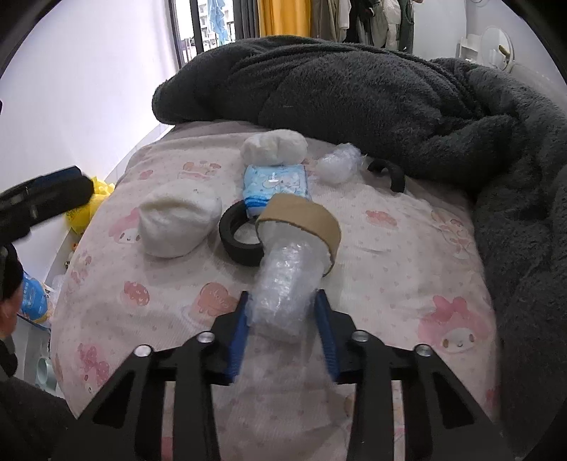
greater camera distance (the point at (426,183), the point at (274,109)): The point at (274,109)
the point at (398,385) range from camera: 3.5 inches
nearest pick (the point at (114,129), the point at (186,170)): The point at (186,170)
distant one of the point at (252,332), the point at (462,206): The point at (462,206)
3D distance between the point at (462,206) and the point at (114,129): 66.7 inches
